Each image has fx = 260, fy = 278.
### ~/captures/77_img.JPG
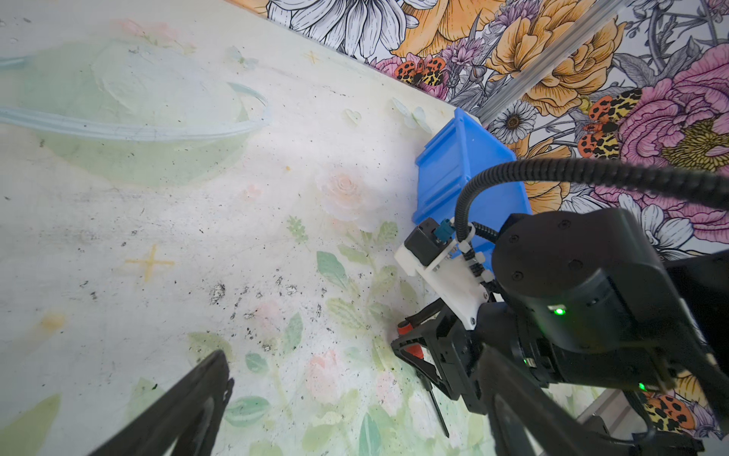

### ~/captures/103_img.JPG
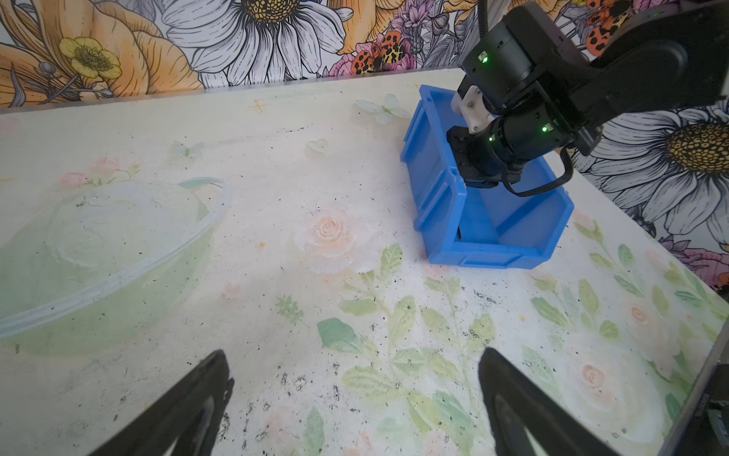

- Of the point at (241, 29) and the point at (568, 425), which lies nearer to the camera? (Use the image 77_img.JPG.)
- I'd say the point at (568, 425).
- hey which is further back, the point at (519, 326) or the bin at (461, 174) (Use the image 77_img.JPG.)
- It would be the bin at (461, 174).
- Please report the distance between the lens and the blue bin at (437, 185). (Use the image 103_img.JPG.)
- It's about 0.315m away.
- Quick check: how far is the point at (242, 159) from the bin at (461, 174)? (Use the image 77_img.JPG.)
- Straight line: 0.288m.
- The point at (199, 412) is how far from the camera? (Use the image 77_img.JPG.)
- About 0.078m.
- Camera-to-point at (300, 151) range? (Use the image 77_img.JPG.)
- About 0.368m.
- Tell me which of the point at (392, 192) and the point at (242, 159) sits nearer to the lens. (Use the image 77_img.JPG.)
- the point at (242, 159)
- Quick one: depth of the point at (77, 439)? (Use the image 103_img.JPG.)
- Its depth is about 0.202m.
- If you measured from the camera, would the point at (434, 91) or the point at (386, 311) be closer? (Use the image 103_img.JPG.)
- Going with the point at (386, 311).
